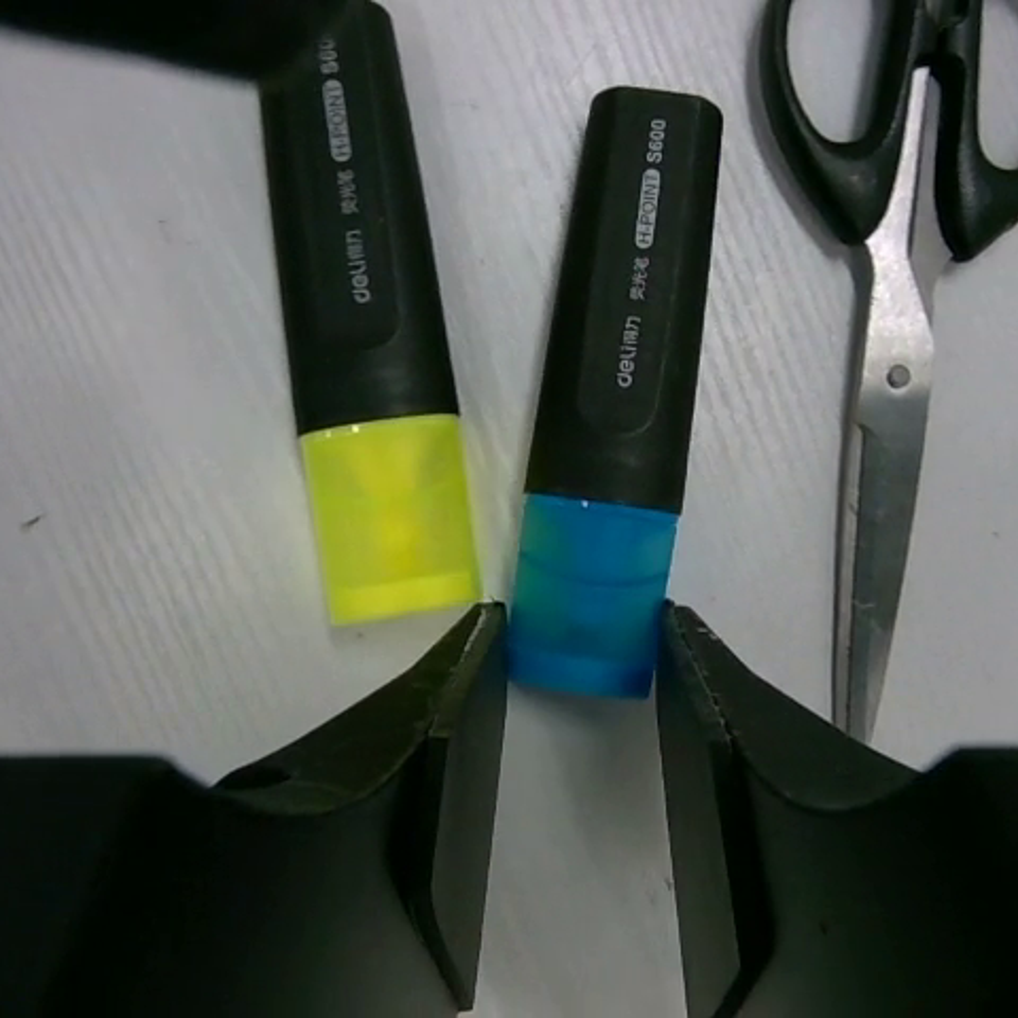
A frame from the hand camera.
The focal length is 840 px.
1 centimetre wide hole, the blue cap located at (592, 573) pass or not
no
